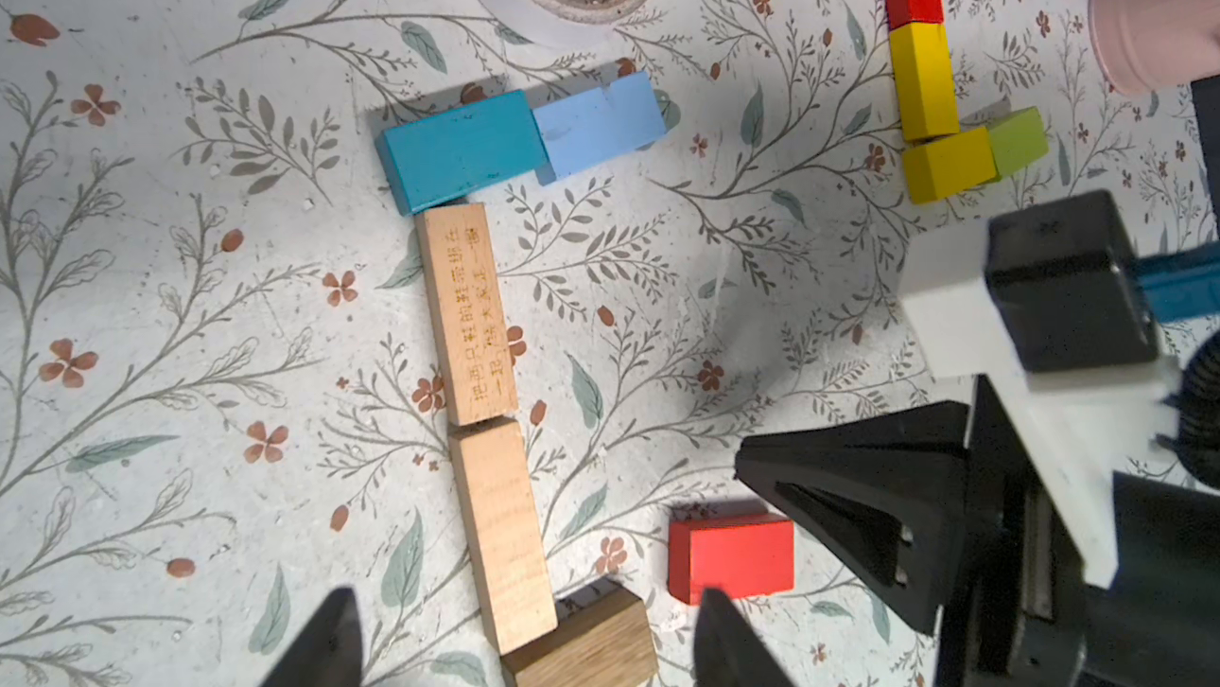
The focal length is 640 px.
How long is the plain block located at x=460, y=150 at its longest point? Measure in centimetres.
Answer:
I'd say 6.1cm.
